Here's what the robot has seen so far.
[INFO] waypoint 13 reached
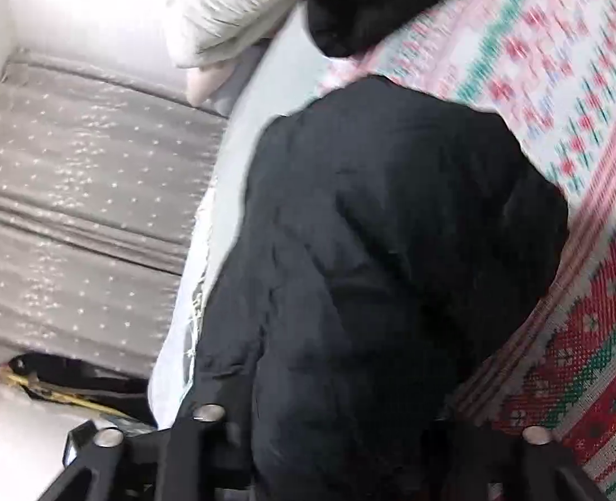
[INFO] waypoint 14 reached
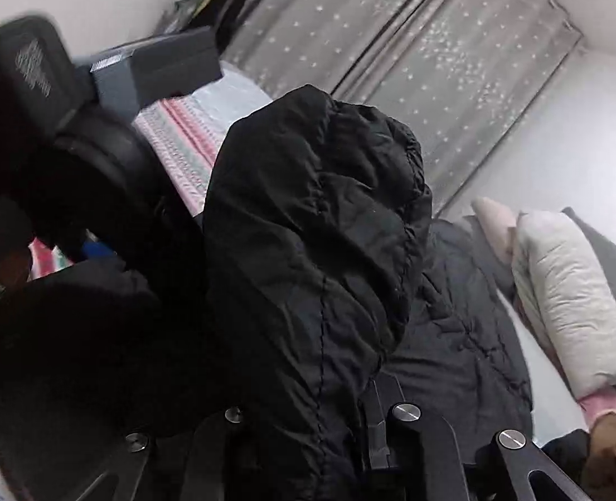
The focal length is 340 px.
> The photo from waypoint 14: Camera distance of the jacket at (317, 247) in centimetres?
9.5 centimeters
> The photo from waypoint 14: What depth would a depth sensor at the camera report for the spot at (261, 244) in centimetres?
9.0 centimeters
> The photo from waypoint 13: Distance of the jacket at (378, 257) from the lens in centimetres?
7.2 centimeters
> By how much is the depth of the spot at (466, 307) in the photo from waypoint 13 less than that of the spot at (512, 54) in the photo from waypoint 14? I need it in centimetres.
196.0 centimeters
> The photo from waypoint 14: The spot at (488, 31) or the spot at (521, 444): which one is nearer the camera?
The spot at (521, 444)
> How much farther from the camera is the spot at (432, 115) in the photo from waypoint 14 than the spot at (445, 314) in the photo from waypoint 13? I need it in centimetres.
223.6 centimeters
